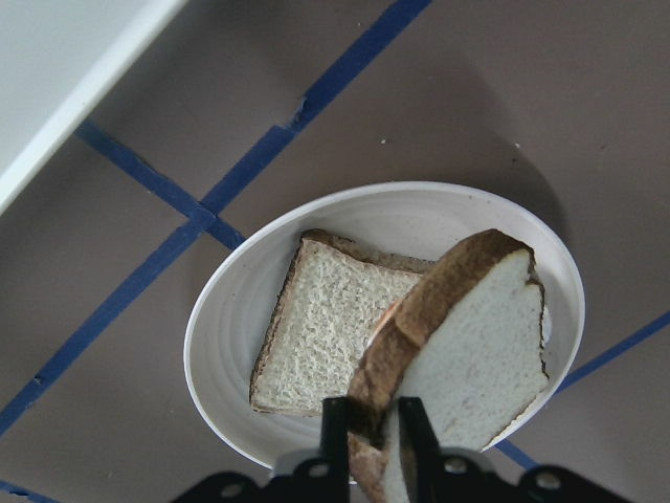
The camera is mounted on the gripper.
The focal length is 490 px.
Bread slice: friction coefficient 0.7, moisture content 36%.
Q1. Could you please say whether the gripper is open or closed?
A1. Partly open, holding bread

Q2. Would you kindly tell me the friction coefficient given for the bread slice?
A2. The friction coefficient given for the bread slice is 0.7.

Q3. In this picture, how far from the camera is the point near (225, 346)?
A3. Maybe 24.2 cm.

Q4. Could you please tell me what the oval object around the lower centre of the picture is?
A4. A white bowl

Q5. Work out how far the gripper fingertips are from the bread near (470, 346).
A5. 4.3 cm, roughly.

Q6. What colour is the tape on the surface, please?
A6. The tape on the surface is blue.

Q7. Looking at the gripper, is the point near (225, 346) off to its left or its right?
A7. Left, that's it.

